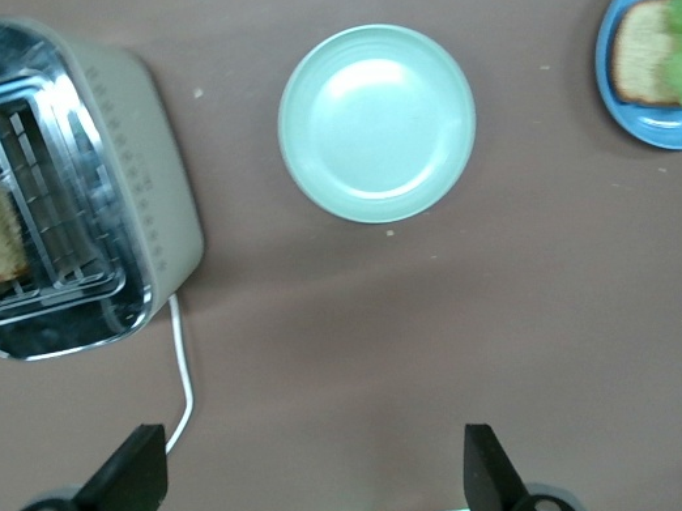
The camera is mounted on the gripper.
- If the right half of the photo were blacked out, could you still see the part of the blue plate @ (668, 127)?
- no
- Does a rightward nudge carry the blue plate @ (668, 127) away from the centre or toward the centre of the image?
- away from the centre
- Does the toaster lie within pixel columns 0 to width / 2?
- yes
